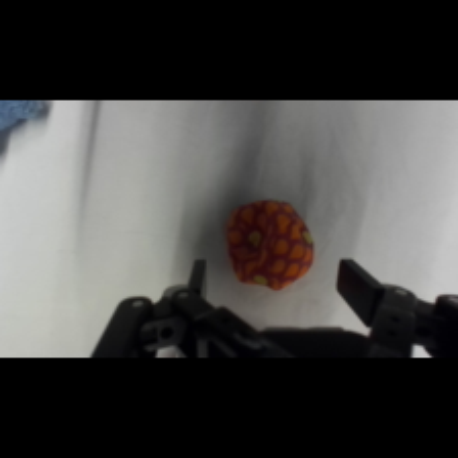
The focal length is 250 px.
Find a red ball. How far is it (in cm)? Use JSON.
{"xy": [268, 244], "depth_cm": 16.4}
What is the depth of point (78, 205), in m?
0.210
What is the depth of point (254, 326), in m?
0.227
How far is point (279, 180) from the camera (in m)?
0.219
